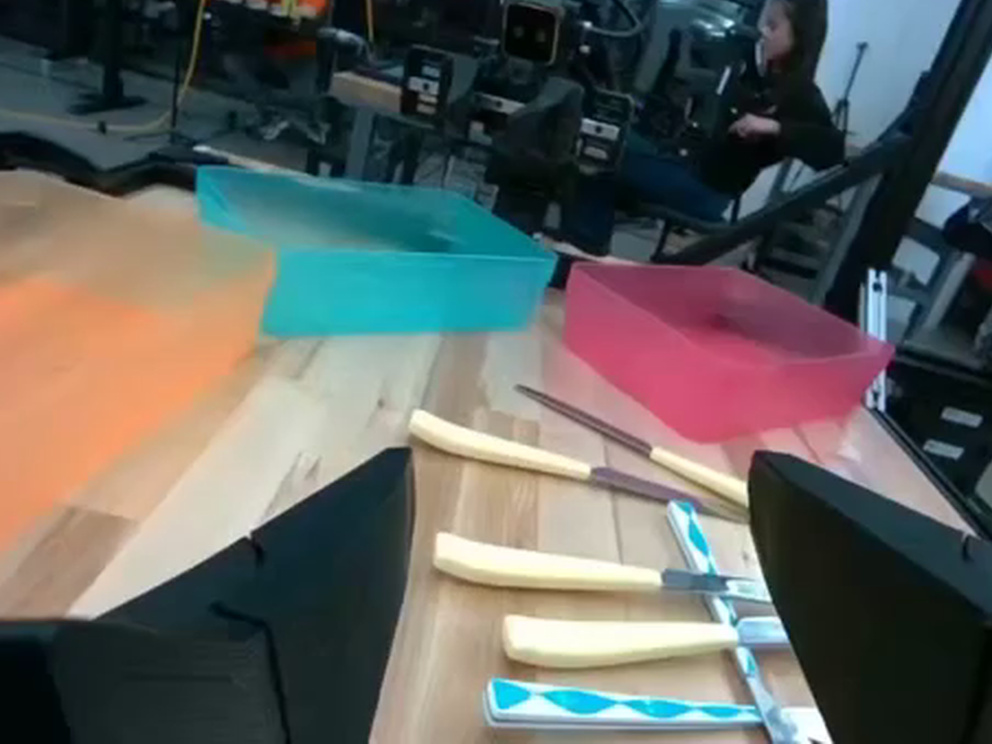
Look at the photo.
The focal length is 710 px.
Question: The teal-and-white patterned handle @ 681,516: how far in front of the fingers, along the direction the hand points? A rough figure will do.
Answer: 25 centimeters

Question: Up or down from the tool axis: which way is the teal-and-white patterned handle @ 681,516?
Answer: Down

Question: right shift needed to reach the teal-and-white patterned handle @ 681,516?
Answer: Yes

